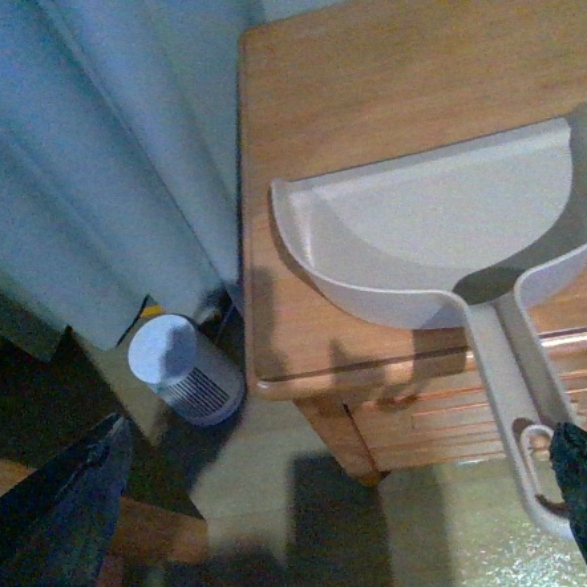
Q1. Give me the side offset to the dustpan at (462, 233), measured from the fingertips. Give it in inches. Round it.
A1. 4in right.

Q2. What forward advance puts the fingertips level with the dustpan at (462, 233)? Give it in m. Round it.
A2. About 0.28m.

